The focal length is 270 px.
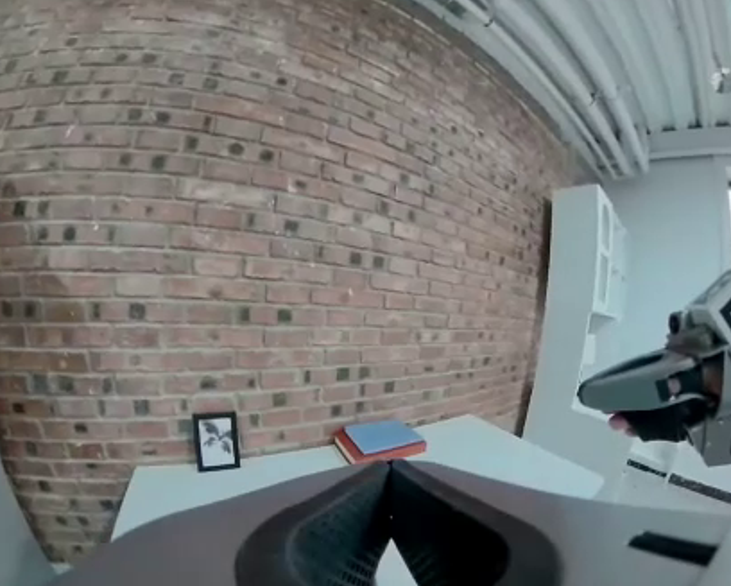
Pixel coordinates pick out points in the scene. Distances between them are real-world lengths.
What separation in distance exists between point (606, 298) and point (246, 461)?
1.803 meters

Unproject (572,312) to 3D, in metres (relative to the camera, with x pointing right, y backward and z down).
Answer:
(1.024, -1.125, 0.068)

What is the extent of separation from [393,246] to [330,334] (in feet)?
1.124

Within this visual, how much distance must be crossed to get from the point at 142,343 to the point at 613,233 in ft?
7.247

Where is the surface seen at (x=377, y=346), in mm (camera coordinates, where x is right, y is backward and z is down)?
(36, -852, 172)

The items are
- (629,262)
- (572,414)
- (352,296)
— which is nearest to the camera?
(352,296)

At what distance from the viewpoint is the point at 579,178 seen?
1.637 m

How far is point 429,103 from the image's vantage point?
3.012 feet

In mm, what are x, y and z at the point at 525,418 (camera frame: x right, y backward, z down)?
(979, -1362, 747)

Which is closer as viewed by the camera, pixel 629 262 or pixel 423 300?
pixel 423 300

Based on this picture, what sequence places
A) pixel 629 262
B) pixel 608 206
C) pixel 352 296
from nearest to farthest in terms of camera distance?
1. pixel 352 296
2. pixel 608 206
3. pixel 629 262

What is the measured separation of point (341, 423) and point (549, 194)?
1.640m

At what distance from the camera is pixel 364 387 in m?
0.832

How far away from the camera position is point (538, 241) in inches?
51.83

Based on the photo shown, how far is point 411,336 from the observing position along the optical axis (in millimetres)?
915

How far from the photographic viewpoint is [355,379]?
81.6 centimetres

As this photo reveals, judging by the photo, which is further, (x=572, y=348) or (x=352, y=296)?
(x=572, y=348)

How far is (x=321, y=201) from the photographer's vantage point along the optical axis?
75.2cm

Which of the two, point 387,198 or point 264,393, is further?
point 387,198

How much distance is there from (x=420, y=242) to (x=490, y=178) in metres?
0.517

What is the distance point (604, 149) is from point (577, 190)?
1.023 meters

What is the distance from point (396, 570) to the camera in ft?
1.048

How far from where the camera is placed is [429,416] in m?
0.968
